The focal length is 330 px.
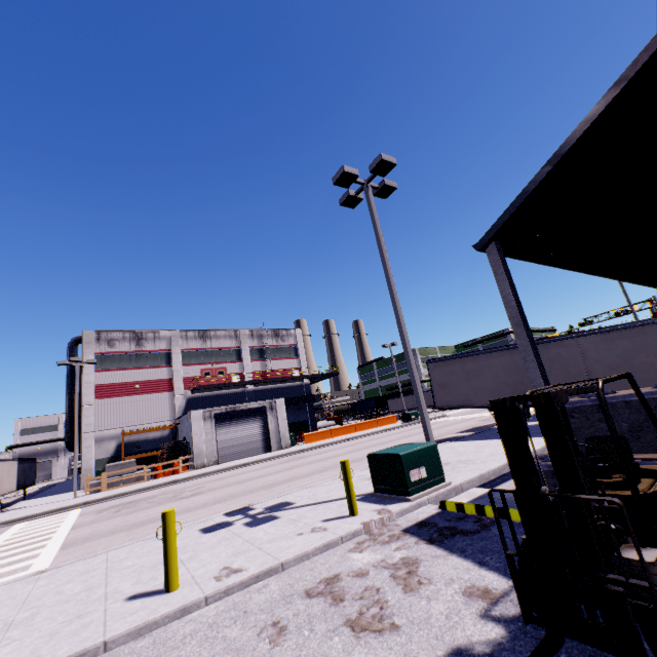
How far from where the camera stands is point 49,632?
470cm

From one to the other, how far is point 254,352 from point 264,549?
121 ft

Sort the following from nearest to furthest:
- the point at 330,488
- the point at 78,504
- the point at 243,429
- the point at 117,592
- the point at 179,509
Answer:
the point at 117,592 < the point at 330,488 < the point at 179,509 < the point at 78,504 < the point at 243,429

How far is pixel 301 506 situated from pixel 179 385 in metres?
31.3

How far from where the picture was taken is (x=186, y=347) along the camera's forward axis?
37969mm

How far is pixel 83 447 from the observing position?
3025 centimetres

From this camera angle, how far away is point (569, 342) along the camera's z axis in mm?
13297

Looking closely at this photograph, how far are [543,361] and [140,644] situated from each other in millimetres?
15483

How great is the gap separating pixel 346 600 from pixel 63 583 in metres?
6.17

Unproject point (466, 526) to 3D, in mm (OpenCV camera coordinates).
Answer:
(2532, 3623, 6023)

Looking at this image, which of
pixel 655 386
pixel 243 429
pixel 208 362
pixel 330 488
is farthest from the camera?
pixel 208 362

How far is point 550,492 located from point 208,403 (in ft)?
126

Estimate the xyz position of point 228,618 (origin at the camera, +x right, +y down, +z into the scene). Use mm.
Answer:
(-1360, 3942, 4465)

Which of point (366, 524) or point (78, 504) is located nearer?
point (366, 524)

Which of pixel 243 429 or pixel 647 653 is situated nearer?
pixel 647 653

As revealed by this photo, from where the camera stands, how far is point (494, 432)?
16.2 m

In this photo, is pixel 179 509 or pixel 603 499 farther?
pixel 179 509

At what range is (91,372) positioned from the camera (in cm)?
3234

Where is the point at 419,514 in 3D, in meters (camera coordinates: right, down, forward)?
(1.96, 4.02, 7.08)

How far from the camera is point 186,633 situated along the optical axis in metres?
4.29

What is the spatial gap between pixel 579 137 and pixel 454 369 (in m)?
13.2

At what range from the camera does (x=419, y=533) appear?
20.0 ft

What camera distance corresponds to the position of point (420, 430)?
90.4 feet
